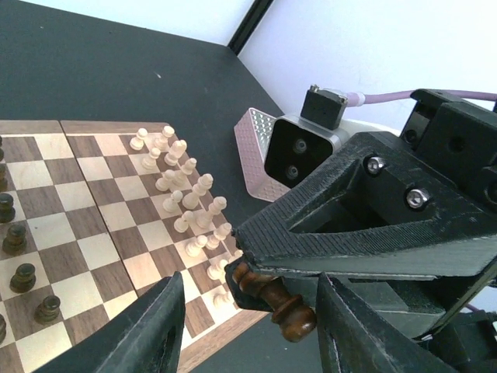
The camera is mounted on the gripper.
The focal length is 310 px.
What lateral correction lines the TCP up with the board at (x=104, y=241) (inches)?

left 5 in

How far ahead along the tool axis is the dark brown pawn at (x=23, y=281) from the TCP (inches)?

4 in

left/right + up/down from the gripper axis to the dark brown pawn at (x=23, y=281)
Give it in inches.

left 6 in / down 3 in

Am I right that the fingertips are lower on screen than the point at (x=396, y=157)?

yes

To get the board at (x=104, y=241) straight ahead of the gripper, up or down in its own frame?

down

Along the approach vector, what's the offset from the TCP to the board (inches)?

6 in

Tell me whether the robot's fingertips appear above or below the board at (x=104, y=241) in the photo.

below

